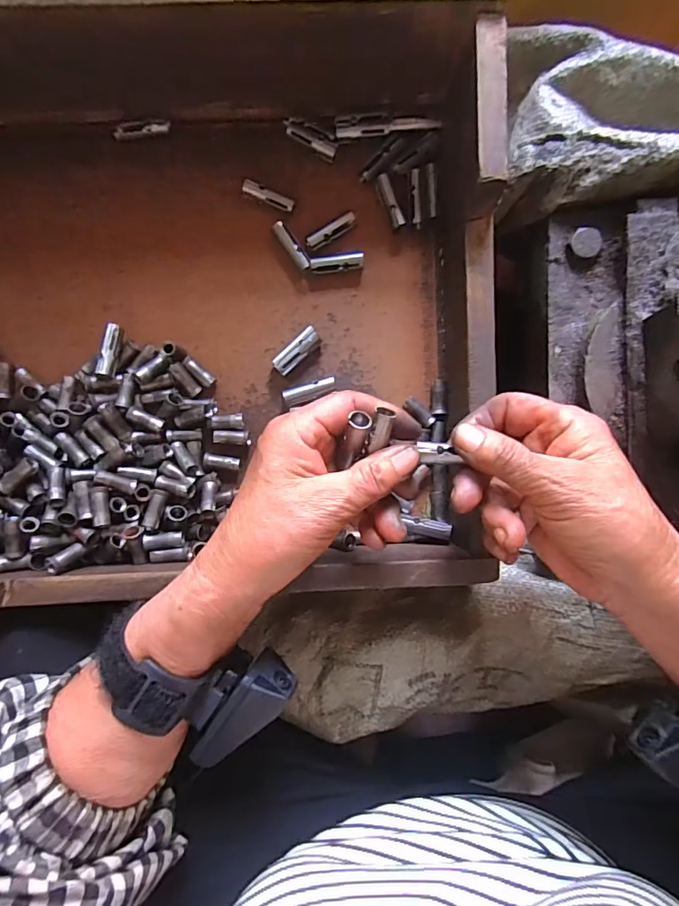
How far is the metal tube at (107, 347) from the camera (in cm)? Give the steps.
Opposite edges: (117, 324), (102, 377)
Actual size ≈ 3.7 cm
Size in pixels = √((117 - 102)² + (377 - 324)²) = 55 px
Focal length ≈ 480 px
Depth = focal length · actual size / size in pixels = 480 · 3.7 / 55 = 32.3 cm
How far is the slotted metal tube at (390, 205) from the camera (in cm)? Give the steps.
Opposite edges: (379, 174), (401, 228)
Actual size ≈ 4.0 cm
Size in pixels = √((401 - 379)² + (228 - 174)²) = 58 px
Depth = focal length · actual size / size in pixels = 480 · 4.0 / 58 = 33.1 cm
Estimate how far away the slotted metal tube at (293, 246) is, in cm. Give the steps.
Opposite edges: (274, 224), (308, 269)
Actual size ≈ 4.0 cm
Size in pixels = √((308 - 274)² + (269 - 224)²) = 56 px
Depth = focal length · actual size / size in pixels = 480 · 4.0 / 56 = 34.3 cm
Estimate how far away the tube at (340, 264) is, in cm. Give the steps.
Opposite edges: (309, 267), (364, 259)
Actual size ≈ 3.9 cm
Size in pixels = √((364 - 309)² + (267 - 259)²) = 56 px
Depth = focal length · actual size / size in pixels = 480 · 3.9 / 56 = 33.4 cm
